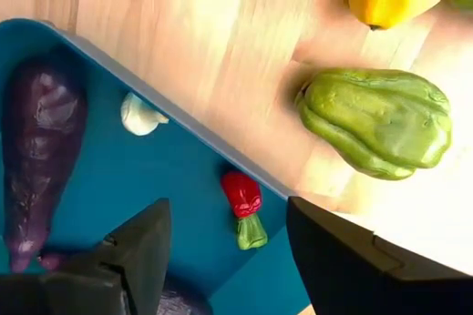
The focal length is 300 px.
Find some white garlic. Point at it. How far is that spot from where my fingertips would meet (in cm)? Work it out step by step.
Where the fingertips would meet: at (226, 215), depth ≈ 10.9 cm
White garlic: at (141, 114), depth ≈ 19.4 cm
Ahead = object depth − fingertip depth = 19.4 − 10.9 = 8.5 cm
Right of the fingertips ≈ -4.7 cm
Down from the fingertips ≈ -5.1 cm
Distance = √(ahead² + right² + down²) = √(8.5² + (-4.7)² + (-5.1)²) = 11.0 cm
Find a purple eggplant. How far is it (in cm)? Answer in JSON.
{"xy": [38, 155], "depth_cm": 16.8}
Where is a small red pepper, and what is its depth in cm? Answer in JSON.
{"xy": [243, 205], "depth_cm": 22.7}
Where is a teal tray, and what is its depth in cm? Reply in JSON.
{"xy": [179, 182], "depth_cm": 24.2}
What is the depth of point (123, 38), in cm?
19.0
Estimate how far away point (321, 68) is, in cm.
21.5
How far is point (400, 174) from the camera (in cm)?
20.2
